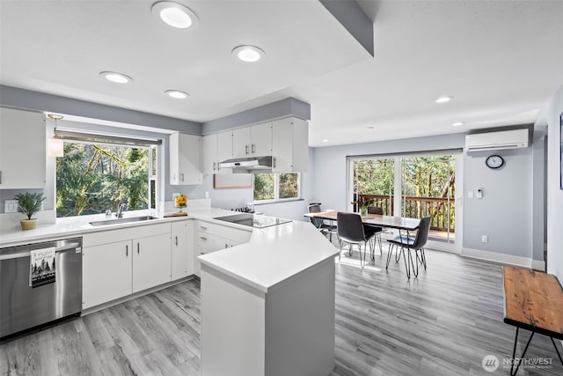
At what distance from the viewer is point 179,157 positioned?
3.63 metres

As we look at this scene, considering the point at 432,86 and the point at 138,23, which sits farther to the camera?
the point at 432,86

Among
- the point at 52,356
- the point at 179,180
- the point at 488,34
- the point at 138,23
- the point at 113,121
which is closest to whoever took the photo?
the point at 138,23

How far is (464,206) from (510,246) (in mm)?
904

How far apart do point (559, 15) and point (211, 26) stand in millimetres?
1894

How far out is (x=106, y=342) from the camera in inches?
83.0

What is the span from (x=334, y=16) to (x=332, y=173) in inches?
217

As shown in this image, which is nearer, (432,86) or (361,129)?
(432,86)

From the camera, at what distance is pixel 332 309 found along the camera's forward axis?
1.80m

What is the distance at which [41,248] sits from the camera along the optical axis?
2238 millimetres

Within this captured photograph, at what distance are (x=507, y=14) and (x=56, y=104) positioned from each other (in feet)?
12.4

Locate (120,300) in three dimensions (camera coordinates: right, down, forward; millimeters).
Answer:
(-1839, 1290, 2807)

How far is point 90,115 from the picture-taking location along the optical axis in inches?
109

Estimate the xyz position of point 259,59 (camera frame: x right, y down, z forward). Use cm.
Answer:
(-15, -83, 158)

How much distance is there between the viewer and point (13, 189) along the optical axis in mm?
2523

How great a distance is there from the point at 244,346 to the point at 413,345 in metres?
1.60

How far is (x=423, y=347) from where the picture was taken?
6.88ft

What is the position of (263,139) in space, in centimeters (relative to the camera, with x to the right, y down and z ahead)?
(-22, -59, 297)

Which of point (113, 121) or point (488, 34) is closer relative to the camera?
point (488, 34)

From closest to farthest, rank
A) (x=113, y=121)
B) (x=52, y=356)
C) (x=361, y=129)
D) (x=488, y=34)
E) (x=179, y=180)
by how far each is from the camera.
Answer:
(x=488, y=34), (x=52, y=356), (x=113, y=121), (x=179, y=180), (x=361, y=129)

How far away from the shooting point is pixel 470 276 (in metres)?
3.63

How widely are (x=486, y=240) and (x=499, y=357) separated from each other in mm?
3127

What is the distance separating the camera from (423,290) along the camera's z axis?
3182mm
